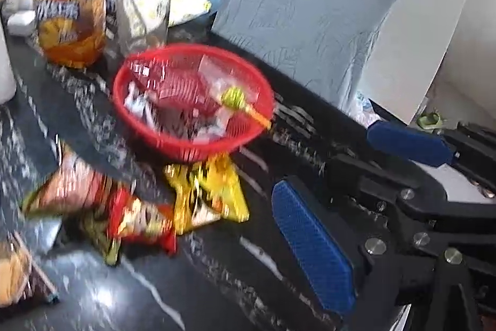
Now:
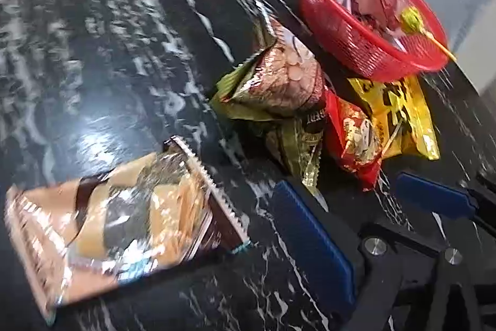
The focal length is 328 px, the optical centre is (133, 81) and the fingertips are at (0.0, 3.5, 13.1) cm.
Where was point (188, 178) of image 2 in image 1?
[16, 256]
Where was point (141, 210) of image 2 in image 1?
out of view
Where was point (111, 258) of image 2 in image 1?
out of view
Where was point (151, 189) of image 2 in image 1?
out of view
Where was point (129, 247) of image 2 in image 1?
out of view
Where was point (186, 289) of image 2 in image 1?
[28, 321]
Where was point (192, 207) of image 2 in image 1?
[17, 272]
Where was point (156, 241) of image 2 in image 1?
out of view
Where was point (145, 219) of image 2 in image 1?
out of view
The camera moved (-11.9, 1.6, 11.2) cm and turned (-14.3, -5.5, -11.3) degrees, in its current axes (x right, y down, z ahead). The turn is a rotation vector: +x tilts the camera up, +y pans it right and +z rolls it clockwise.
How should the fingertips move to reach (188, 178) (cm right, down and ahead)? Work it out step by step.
Same point in image 1: (16, 256)
Lens distortion: too large to triangulate
Estimated depth ≈ 15.1 cm
Right of the camera ≈ 2.7 cm
Down from the camera ≈ 4.6 cm
From the fingertips = (right, down, depth) − fingertips = (2.7, 4.6, 15.1) − (0.0, 3.5, 13.1) = (2.7, 1.1, 2.0) cm
Would closing now pinch that exact spot? no
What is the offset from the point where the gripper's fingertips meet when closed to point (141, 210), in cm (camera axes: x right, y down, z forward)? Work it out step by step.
Same point in image 1: out of view, so can't triangulate
Estimated depth ≈ 14.0 cm
Right of the camera ≈ 0.4 cm
Down from the camera ≈ 5.8 cm
From the fingertips = (right, down, depth) − fingertips = (0.4, 5.8, 14.0) − (0.0, 3.5, 13.1) = (0.4, 2.3, 0.9) cm
Would closing now pinch that exact spot? no
